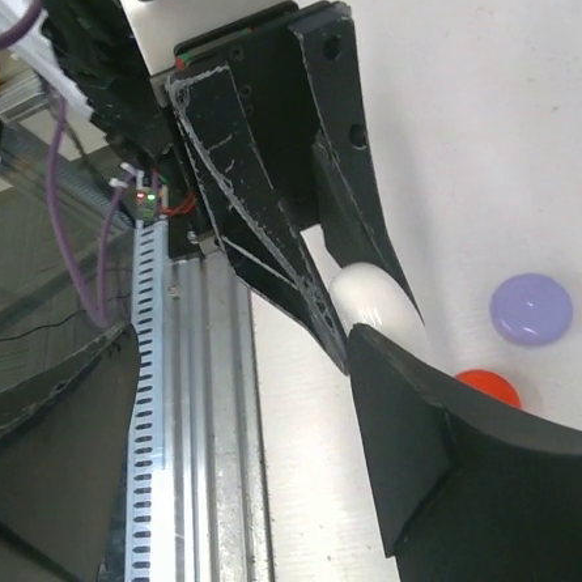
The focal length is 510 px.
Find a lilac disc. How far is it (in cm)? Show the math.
Position in the image: (530, 308)
Edges: (530, 273), (530, 345)
Apparent size = 345 − 273 = 72 px
True size ≈ 4.8 cm
Distance from the camera = focal length × true size ÷ apparent size = 510 × 4.8 ÷ 72 = 34.0 cm
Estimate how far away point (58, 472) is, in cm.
8.5
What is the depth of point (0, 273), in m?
0.636
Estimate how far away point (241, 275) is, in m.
0.232
